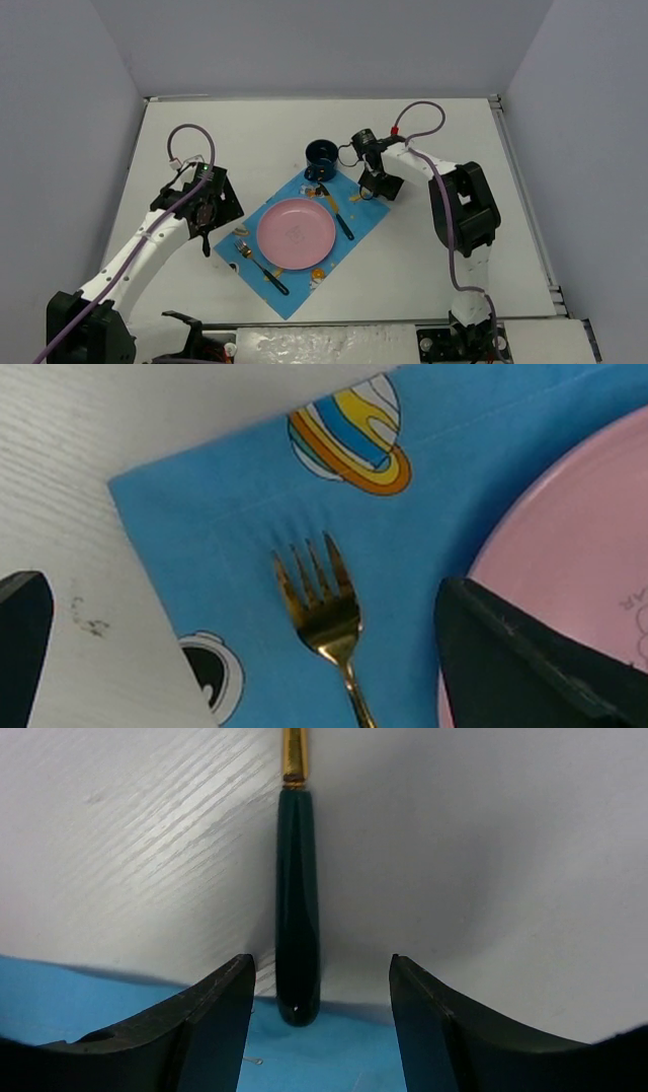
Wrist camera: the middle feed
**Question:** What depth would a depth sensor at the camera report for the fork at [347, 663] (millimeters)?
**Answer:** 267 mm

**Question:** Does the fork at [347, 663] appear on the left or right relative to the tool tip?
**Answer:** right

